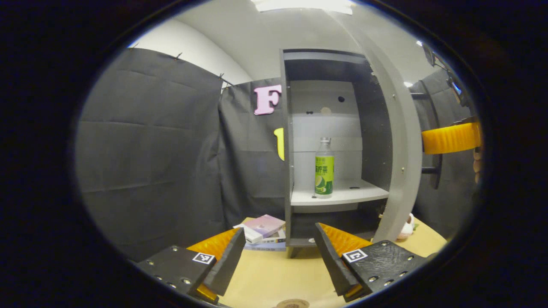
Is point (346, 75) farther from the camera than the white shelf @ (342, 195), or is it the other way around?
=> point (346, 75)
